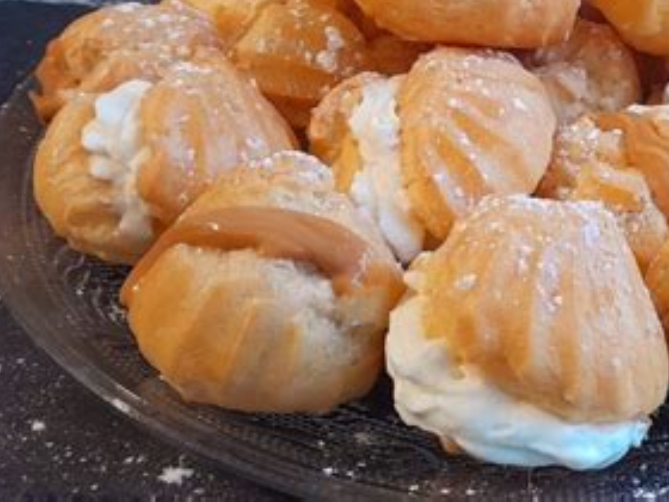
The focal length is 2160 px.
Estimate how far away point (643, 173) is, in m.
0.547
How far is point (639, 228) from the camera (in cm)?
53.6
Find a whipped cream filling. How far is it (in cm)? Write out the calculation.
Pixel: (488, 405)
Opposite edges: (388, 352), (605, 467)
Size in pixels = sqrt((605 - 388)**2 + (467 - 352)**2) = 246 px
Actual size ~ 5.5 cm
Distance = focal length * actual size / size in pixels = 2160 * 5.5 / 246 = 48.3 cm
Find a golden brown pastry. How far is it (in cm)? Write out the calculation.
Pixel: (529, 338)
Opposite edges: (414, 261), (648, 419)
Size in pixels = sqrt((648 - 414)**2 + (419 - 261)**2) = 282 px
Actual size ~ 6.3 cm
Distance = focal length * actual size / size in pixels = 2160 * 6.3 / 282 = 48.3 cm
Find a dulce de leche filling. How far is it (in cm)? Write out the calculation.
Pixel: (266, 242)
Opposite edges: (158, 237), (369, 245)
Size in pixels = sqrt((369 - 158)**2 + (245 - 237)**2) = 211 px
Actual size ~ 4.8 cm
Distance = focal length * actual size / size in pixels = 2160 * 4.8 / 211 = 49.1 cm
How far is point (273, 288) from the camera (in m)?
0.492
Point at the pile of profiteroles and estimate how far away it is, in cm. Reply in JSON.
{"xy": [529, 151], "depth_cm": 54.6}
